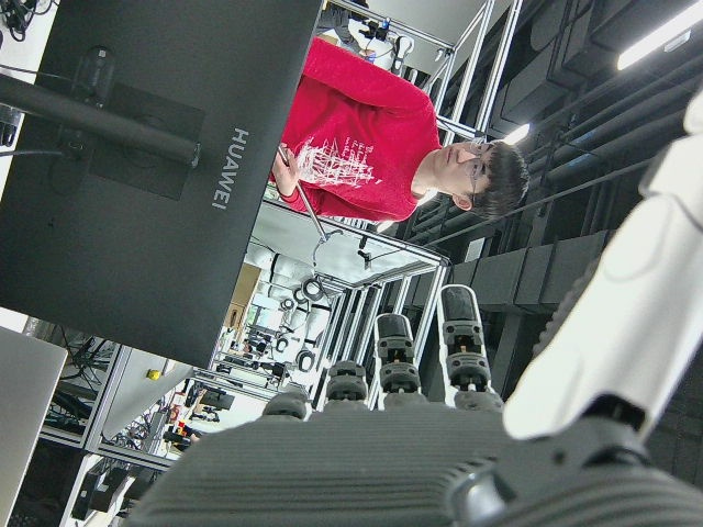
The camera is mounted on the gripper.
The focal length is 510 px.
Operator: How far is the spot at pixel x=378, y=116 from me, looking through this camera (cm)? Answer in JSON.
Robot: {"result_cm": 153.1}
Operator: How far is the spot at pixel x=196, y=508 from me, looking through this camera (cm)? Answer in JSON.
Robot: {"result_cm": 8.9}
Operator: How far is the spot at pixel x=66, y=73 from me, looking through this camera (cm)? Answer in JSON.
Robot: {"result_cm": 64.3}
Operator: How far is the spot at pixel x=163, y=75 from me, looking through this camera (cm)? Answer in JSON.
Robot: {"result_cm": 64.9}
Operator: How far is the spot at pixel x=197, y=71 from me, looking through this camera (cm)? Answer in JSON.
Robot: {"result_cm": 65.1}
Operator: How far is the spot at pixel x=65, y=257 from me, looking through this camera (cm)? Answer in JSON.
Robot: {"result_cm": 65.8}
